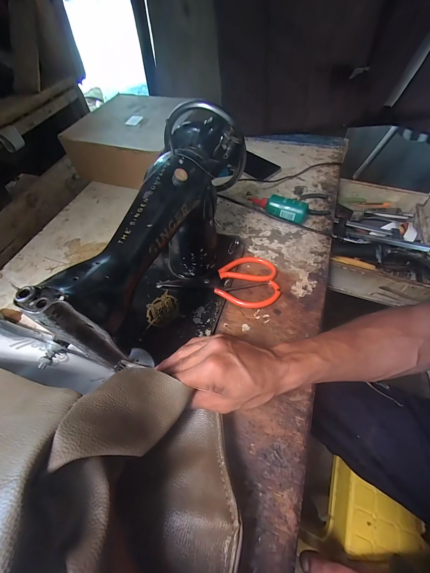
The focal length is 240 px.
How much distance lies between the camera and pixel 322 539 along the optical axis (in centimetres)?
46.2

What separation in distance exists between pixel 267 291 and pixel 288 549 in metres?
0.296

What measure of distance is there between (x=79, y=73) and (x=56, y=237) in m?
0.483

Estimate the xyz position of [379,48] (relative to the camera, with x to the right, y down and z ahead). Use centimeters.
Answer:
(41.2, -59.6, 59.4)

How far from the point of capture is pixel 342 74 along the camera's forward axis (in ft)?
1.711

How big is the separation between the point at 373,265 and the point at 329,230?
0.165m

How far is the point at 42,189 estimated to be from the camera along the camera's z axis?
58.6 cm

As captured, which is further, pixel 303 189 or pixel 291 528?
pixel 303 189

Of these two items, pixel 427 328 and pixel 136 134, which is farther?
pixel 136 134

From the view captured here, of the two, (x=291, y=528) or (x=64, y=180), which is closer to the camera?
(x=291, y=528)

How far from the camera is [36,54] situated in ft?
1.734

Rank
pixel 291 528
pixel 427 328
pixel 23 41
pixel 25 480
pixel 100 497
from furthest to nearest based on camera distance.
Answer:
pixel 23 41
pixel 427 328
pixel 291 528
pixel 100 497
pixel 25 480

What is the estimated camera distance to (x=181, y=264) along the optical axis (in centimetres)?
40.5

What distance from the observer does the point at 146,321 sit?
1.234 ft

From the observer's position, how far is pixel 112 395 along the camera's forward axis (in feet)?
0.693

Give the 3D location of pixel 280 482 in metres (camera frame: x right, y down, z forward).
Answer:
(0.071, 0.211, 0.255)

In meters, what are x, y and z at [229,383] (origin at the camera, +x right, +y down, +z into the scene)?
(0.014, 0.096, 0.234)

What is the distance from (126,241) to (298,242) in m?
0.327

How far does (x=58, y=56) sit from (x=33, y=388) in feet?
2.427

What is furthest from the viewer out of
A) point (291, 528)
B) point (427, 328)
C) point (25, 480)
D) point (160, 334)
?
point (160, 334)

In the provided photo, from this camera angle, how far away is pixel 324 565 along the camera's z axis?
380mm

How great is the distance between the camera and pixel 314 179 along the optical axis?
0.559 meters

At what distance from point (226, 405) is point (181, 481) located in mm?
81
